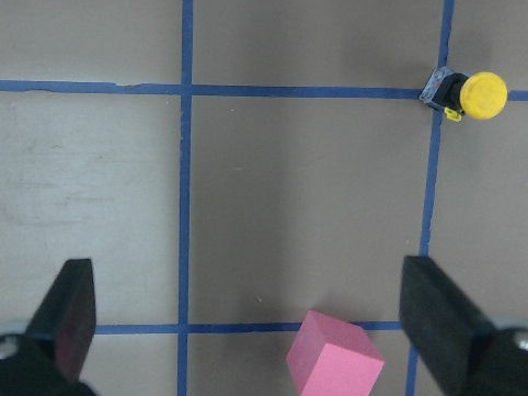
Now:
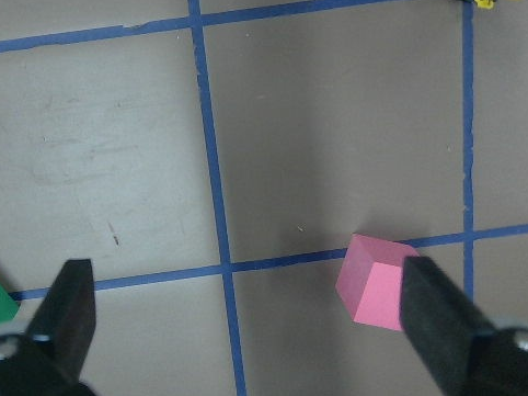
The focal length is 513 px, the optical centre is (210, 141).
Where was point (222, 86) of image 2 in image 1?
[203, 153]
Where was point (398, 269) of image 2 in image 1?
[346, 353]
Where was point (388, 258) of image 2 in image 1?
[339, 338]
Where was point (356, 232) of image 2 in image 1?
[312, 308]
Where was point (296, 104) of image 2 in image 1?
[270, 180]
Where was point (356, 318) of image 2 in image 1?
[303, 395]
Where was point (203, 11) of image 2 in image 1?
[194, 81]
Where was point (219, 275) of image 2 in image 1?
[175, 335]
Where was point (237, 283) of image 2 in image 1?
[191, 344]
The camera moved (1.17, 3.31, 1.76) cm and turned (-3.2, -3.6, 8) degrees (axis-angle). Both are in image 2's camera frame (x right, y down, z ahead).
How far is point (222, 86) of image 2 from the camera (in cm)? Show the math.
Same point in image 1: (203, 153)
Lens distortion: small
With the camera's turn undone = (203, 153) rotated by (3.2, 3.6, -8) degrees = (235, 123)
Disparity in y = 123 - 86 = 37 px
Pixels from centre = 123 - 141 = -18 px
Depth = (focal length * move down - pixels from centre * move ahead) / disparity = (513 * 3.31 - (-18) * 1.76) / 37 = (1698.03 - (-31.68)) / 37 = 1729.71 / 37 = 46.7 cm
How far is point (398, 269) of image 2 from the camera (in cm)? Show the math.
Same point in image 1: (346, 353)
Lens distortion: small
With the camera's turn undone = (346, 353) rotated by (3.2, 3.6, -8) degrees = (404, 301)
Disparity in y = 301 - 269 = 32 px
Pixels from centre = 301 - 141 = 160 px
Depth = (focal length * move down - pixels from centre * move ahead) / disparity = (513 * 3.31 - 160 * 1.76) / 32 = (1698.03 - 281.6) / 32 = 1416.43 / 32 = 44.3 cm
